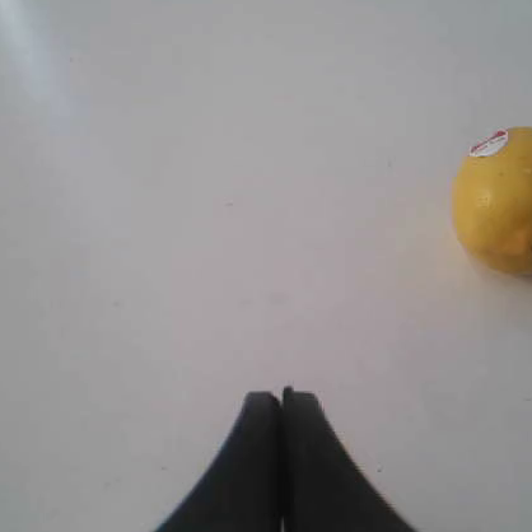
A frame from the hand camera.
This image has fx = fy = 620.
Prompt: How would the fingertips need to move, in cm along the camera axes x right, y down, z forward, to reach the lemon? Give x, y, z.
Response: (9.2, -6.0, 11.5)

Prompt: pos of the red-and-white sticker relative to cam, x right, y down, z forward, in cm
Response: (8.6, -4.9, 25.5)

